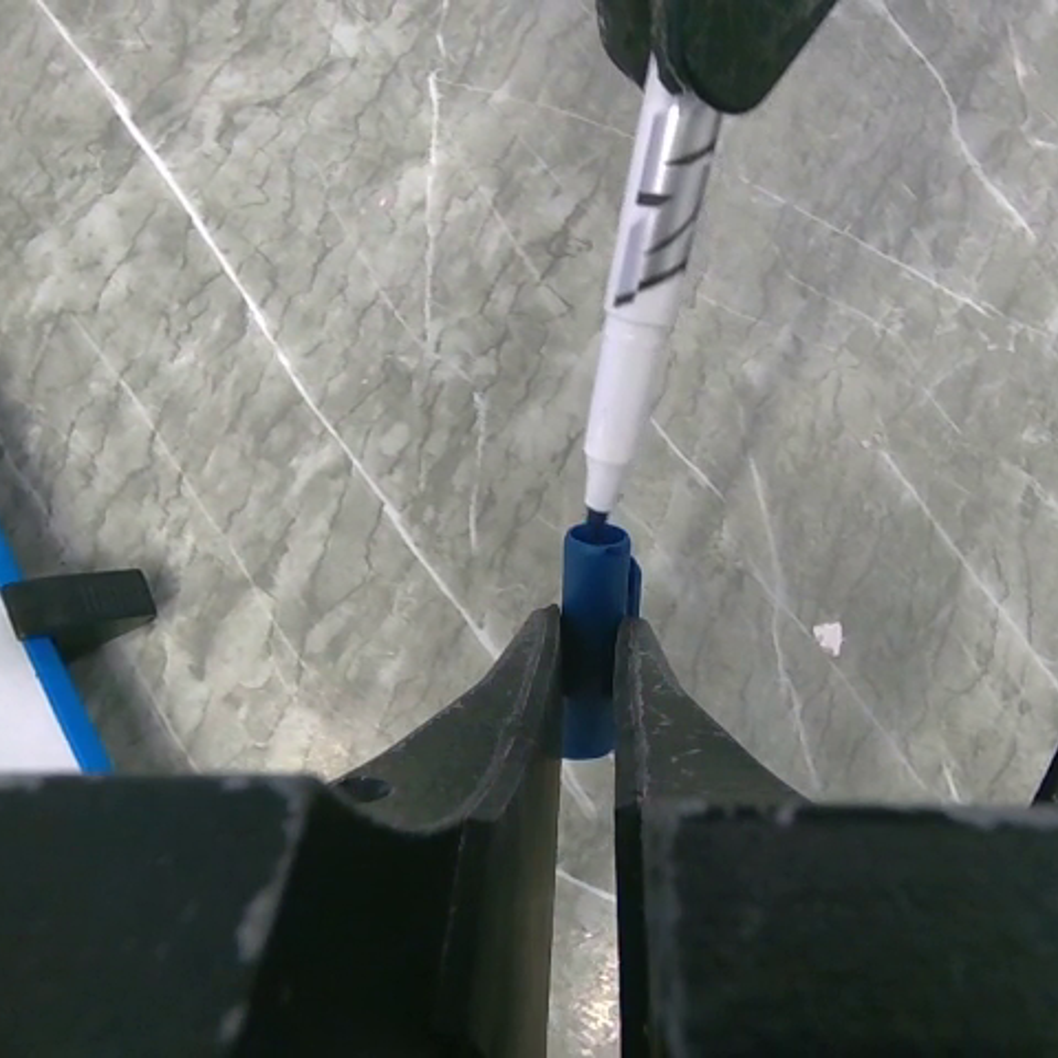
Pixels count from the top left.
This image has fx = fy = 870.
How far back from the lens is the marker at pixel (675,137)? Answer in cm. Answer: Around 10.3 centimetres
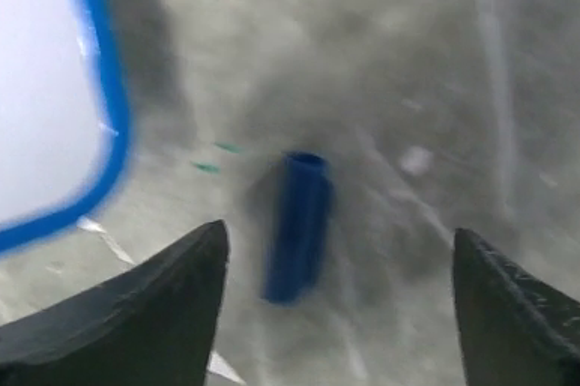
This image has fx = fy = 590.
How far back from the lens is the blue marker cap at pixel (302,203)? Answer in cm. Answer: Around 15.7 centimetres
